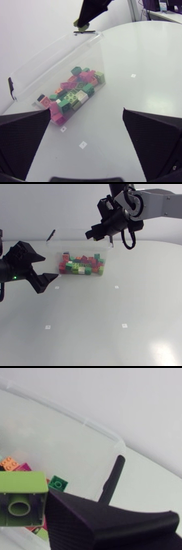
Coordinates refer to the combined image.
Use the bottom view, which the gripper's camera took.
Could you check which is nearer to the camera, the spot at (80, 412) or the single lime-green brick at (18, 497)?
The single lime-green brick at (18, 497).

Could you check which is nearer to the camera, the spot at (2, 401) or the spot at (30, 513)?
The spot at (30, 513).

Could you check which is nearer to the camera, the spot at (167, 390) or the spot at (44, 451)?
The spot at (44, 451).

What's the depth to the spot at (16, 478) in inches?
Depth: 3.6 in.

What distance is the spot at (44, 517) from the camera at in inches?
Somewhere near 3.8 in.

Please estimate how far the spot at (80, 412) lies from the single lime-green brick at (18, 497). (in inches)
The distance is about 18.7 in.

